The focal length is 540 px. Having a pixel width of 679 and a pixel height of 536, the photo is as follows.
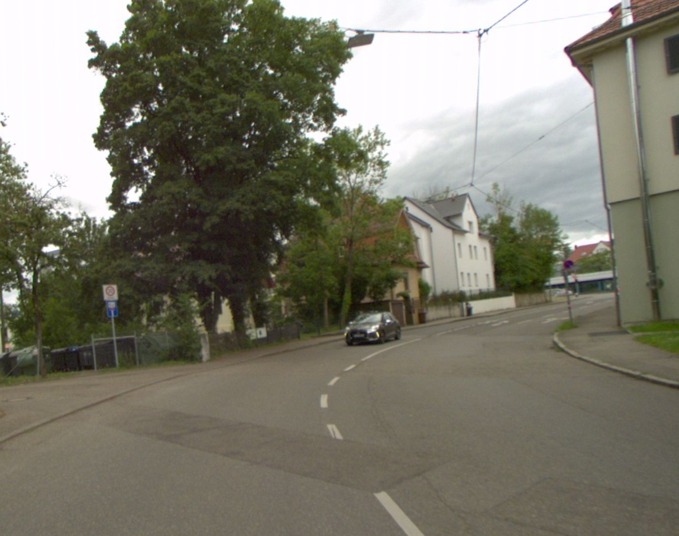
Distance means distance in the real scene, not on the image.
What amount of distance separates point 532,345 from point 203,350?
40.9 ft

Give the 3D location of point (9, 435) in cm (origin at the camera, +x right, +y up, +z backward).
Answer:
(-504, -253, -710)

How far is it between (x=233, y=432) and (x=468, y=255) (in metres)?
55.2

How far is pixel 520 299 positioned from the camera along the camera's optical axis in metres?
69.9

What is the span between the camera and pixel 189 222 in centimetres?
2127

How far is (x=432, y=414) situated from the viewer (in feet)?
32.1

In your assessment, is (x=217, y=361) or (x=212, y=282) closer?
(x=217, y=361)

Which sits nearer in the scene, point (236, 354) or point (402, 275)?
point (236, 354)

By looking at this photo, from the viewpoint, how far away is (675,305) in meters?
23.8

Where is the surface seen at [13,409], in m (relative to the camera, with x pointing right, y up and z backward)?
(-7.03, -3.01, -10.14)

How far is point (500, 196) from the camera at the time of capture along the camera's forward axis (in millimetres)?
75577

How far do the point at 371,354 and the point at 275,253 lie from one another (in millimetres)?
6082

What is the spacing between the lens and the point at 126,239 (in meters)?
22.1

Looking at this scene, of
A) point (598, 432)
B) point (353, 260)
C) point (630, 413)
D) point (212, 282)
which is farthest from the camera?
point (353, 260)

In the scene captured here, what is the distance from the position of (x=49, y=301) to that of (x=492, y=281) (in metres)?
49.3

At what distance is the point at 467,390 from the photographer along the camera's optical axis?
12503 millimetres

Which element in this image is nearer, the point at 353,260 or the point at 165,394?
the point at 165,394

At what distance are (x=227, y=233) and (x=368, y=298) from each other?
27.2m

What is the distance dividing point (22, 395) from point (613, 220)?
902 inches

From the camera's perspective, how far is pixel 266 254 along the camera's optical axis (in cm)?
2690

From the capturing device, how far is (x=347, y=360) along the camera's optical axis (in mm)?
19559

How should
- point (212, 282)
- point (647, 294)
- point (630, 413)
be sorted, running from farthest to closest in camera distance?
1. point (647, 294)
2. point (212, 282)
3. point (630, 413)

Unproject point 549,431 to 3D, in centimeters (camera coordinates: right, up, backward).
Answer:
(284, -237, -853)
